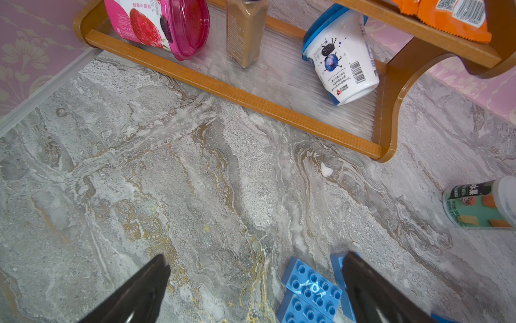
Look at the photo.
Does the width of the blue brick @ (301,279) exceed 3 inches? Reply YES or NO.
NO
